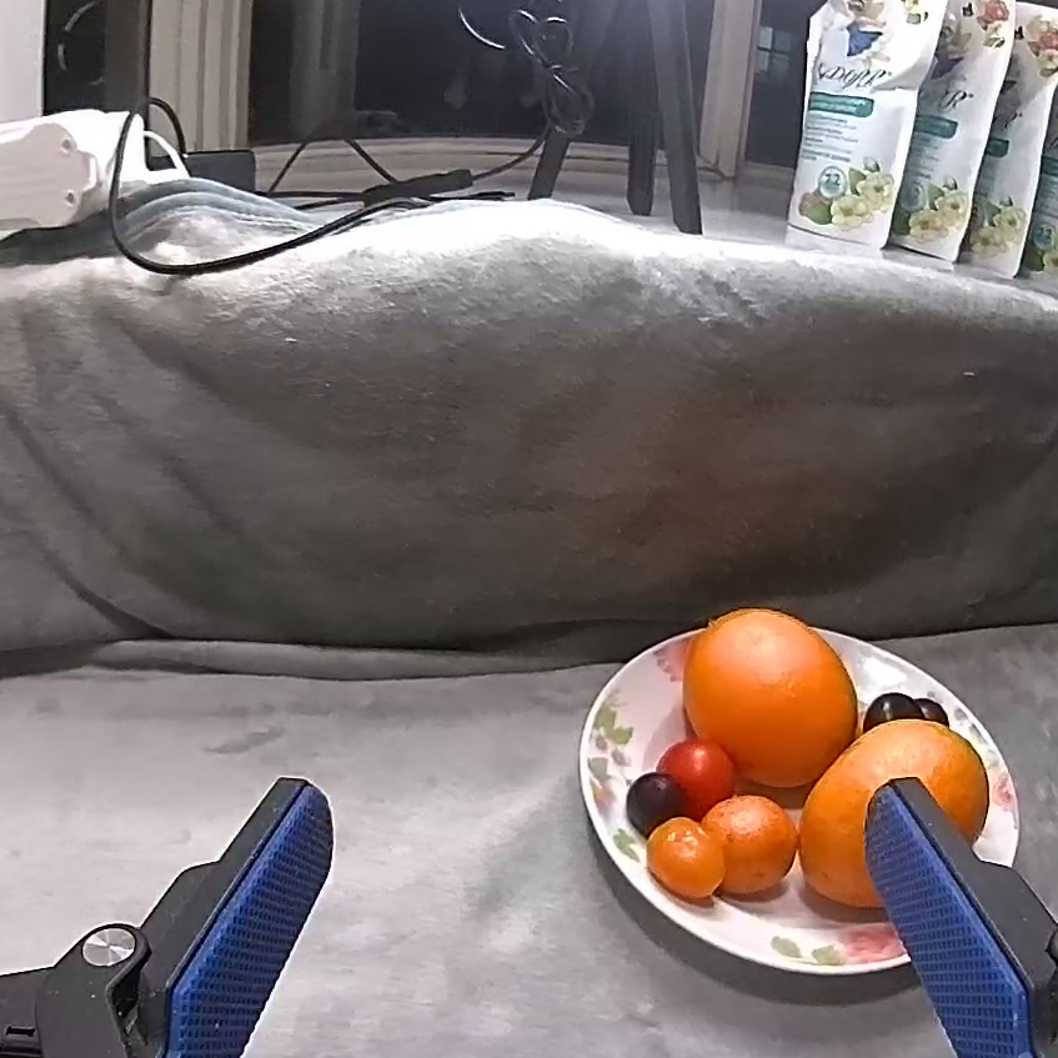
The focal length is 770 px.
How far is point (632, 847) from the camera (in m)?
0.254
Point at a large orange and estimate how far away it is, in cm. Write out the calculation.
Location: (770, 692)
Edge pixels: (723, 746), (820, 636)
Span in pixels = sqrt((820 - 723)**2 + (746 - 636)**2) = 147 px
True span ~ 5.7 cm
Distance from the camera = focal length * true span / span in pixels = 770 * 5.7 / 147 = 29.9 cm
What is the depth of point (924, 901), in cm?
9.1
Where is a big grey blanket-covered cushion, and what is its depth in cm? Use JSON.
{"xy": [464, 426], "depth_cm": 29.0}
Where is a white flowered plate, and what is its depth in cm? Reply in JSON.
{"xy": [790, 928], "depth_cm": 24.1}
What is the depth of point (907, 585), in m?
0.393
